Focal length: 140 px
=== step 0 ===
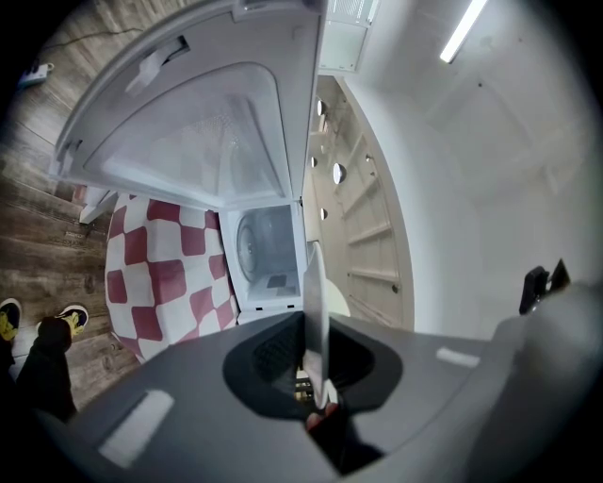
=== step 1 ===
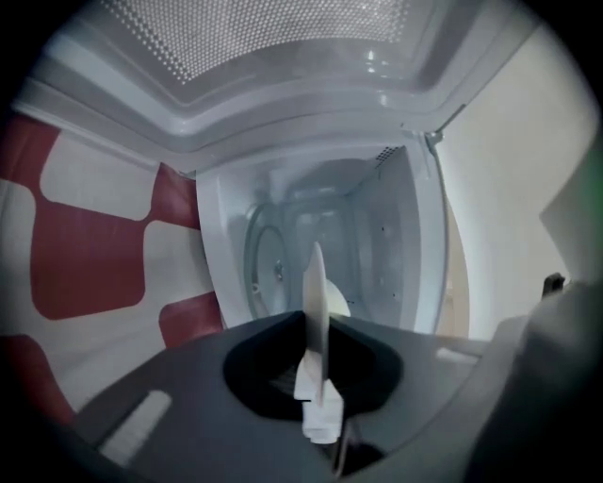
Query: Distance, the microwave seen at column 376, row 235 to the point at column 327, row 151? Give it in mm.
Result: 199 millimetres.
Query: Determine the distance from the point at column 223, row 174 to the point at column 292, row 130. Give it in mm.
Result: 78 millimetres.
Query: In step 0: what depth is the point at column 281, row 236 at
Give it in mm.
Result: 660 millimetres.
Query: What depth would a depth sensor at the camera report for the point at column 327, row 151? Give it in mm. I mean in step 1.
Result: 109 millimetres.
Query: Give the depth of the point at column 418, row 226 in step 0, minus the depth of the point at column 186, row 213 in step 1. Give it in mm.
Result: 1241 millimetres.
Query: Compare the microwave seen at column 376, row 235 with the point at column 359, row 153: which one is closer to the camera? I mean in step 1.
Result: The point at column 359, row 153.
